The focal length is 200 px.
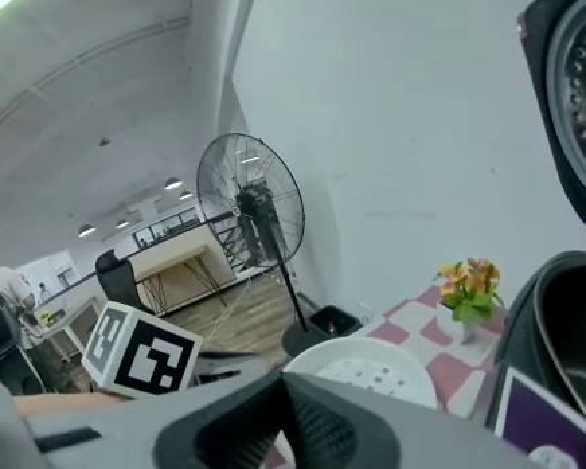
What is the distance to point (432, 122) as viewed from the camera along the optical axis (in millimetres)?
429

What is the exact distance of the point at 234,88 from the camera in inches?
68.79

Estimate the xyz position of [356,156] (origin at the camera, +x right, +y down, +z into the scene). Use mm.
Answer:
(228, -285, 715)

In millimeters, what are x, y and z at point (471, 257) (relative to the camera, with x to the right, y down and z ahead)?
(454, 38, 424)

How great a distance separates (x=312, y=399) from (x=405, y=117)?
0.643m

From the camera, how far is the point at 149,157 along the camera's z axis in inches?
140.38

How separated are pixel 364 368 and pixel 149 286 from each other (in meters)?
2.769

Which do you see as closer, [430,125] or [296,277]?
[430,125]

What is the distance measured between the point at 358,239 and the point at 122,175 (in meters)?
4.673

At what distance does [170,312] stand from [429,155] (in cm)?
308.7

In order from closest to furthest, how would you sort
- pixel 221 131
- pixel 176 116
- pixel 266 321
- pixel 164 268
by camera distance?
pixel 266 321 → pixel 164 268 → pixel 221 131 → pixel 176 116

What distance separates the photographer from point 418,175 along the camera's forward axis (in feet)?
1.693

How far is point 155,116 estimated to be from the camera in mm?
3117

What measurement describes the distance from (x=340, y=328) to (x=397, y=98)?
120.2cm

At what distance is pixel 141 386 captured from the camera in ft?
0.315

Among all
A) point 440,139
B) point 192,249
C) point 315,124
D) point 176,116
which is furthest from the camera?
point 176,116

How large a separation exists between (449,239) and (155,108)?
4462 mm

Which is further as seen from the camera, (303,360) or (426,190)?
(426,190)

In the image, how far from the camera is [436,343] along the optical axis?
0.284 metres

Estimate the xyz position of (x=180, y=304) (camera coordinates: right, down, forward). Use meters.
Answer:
(-1.543, 0.913, 2.422)

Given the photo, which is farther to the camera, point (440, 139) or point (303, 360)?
point (440, 139)

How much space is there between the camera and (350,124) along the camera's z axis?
68.4 cm

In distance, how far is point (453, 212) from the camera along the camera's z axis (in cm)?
45.0
